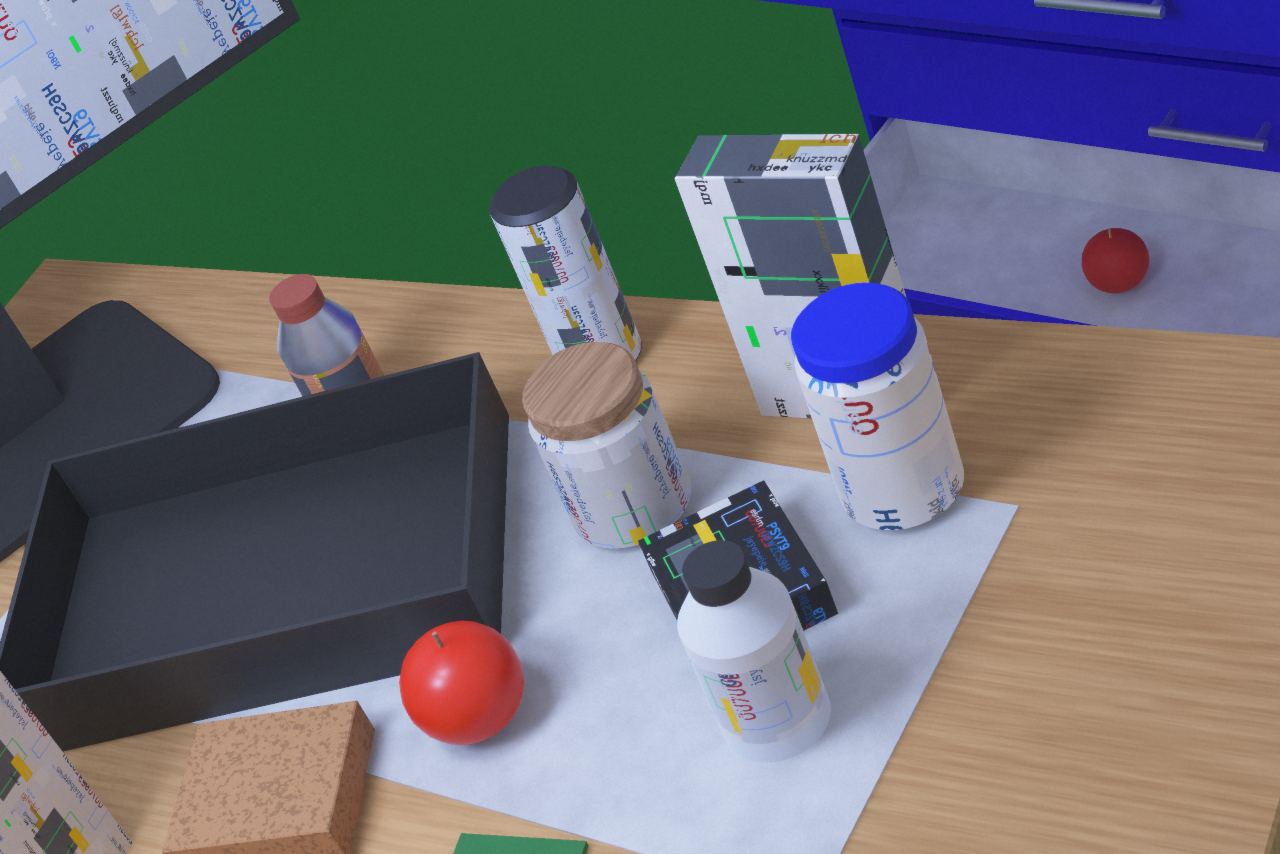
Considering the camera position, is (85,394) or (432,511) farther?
(85,394)

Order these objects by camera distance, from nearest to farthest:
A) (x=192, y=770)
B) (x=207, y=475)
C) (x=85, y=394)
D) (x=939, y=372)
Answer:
(x=192, y=770) < (x=939, y=372) < (x=207, y=475) < (x=85, y=394)

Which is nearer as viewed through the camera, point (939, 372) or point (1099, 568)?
point (1099, 568)

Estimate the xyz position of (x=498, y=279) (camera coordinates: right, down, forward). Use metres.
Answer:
(-0.180, -0.188, 2.769)

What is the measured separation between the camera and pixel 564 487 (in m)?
1.18

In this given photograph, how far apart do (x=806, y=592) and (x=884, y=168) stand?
1.33 meters

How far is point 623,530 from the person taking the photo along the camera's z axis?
3.888 ft

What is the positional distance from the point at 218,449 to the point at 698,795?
423 mm

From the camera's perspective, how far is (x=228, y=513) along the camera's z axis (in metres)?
1.32

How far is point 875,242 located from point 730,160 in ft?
0.29

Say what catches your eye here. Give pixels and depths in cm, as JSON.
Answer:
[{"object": "bin", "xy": [260, 554], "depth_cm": 128.8}, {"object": "box", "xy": [274, 783], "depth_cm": 111.7}]

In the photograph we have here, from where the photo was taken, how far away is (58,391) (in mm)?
1446

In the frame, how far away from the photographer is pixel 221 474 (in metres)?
1.34

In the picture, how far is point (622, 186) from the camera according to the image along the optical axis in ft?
9.30

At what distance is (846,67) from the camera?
9.431 feet

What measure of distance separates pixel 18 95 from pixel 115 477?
243 millimetres

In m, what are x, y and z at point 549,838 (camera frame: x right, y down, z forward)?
(-0.045, 0.203, 1.074)

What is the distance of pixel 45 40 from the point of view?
1.33 m
